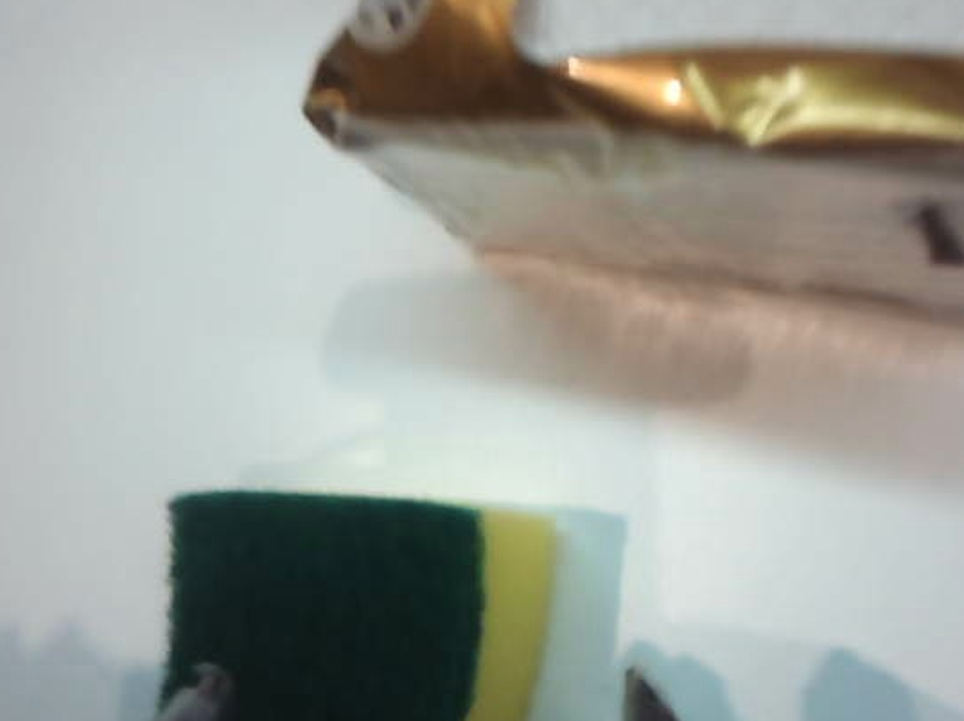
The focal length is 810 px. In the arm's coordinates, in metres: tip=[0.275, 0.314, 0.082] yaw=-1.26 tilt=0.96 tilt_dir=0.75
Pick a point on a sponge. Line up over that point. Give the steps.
Sponge: at (377, 625)
Spot straight below the gripper: (619, 659)
Error right in the picture: about -0.029 m
Error up in the picture: about 0.004 m
Picture right, in the arm's axes = (cos(yaw), sin(yaw)) = (cos(-1.26), sin(-1.26)) = (0.306, -0.952)
Picture up, in the arm's axes = (-sin(yaw), cos(yaw)) = (0.952, 0.306)
Move = error right * picture right + error up * picture up = -0.029 * (0.306, -0.952) + 0.004 * (0.952, 0.306) = (-0.005, 0.029) m
Goal = tip + move = (0.275, 0.314) + (-0.005, 0.029) = (0.270, 0.343) m
Distance to move = sqrt((-0.005)^2 + 0.029^2) = 0.029 m
Lined up to begin with (within 0.02 m)? 0.029 >= 0.02, so no
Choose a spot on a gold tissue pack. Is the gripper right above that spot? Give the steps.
Gold tissue pack: at (891, 174)
Spot straight below the gripper: (619, 659)
Error right in the picture: about 0.054 m
Error up in the picture: about 0.051 m
Picture right, in the arm's axes = (cos(yaw), sin(yaw)) = (cos(-1.26), sin(-1.26)) = (0.306, -0.952)
Picture up, in the arm's axes = (-sin(yaw), cos(yaw)) = (0.952, 0.306)
Move = error right * picture right + error up * picture up = 0.054 * (0.306, -0.952) + 0.051 * (0.952, 0.306) = (0.065, -0.036) m
Goal = tip + move = (0.275, 0.314) + (0.065, -0.036) = (0.340, 0.278) m
Distance to move = sqrt(0.065^2 + (-0.036)^2) = 0.074 m
Lined up (within 0.02 m)? 0.074 >= 0.02, so no
